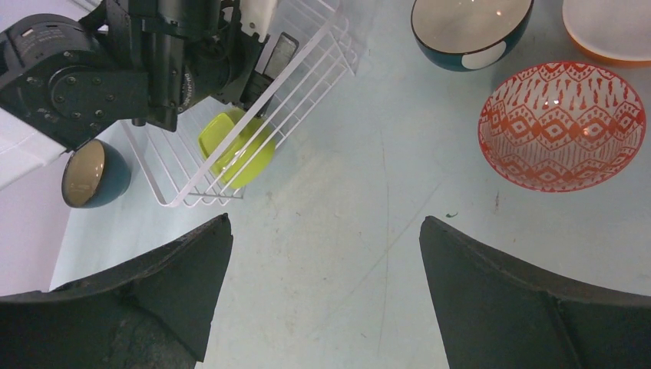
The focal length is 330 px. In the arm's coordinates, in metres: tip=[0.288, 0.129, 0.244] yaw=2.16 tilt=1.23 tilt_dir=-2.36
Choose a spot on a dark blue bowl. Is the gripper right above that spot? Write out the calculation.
Dark blue bowl: at (469, 30)
Spot straight below the gripper: (427, 257)
Gap right in the image ≈ 0.073 m
Gap up in the image ≈ 0.247 m
Image right, in the arm's axes = (cos(yaw), sin(yaw)) = (cos(2.16), sin(2.16)) = (-0.556, 0.831)
Image up, in the arm's axes = (-sin(yaw), cos(yaw)) = (-0.831, -0.556)
Move = gap right × image right + gap up × image up = 0.073 × (-0.556, 0.831) + 0.247 × (-0.831, -0.556) = (-0.246, -0.077) m
Goal = tip + move = (0.288, 0.129) + (-0.246, -0.077) = (0.042, 0.052) m
Length of the move = √((-0.246)² + (-0.077)²) = 0.258 m
Lined up (within 0.02 m)? 0.258 ≥ 0.02, so no
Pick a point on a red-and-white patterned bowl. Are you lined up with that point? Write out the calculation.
Red-and-white patterned bowl: at (562, 127)
Spot straight below the gripper: (427, 257)
Gap right in the image ≈ 0.137 m
Gap up in the image ≈ 0.112 m
Image right, in the arm's axes = (cos(yaw), sin(yaw)) = (cos(2.16), sin(2.16)) = (-0.556, 0.831)
Image up, in the arm's axes = (-sin(yaw), cos(yaw)) = (-0.831, -0.556)
Move = gap right × image right + gap up × image up = 0.137 × (-0.556, 0.831) + 0.112 × (-0.831, -0.556) = (-0.169, 0.052) m
Goal = tip + move = (0.288, 0.129) + (-0.169, 0.052) = (0.119, 0.181) m
Length of the move = √((-0.169)² + 0.052²) = 0.177 m
Lined up (within 0.02 m)? 0.177 ≥ 0.02, so no
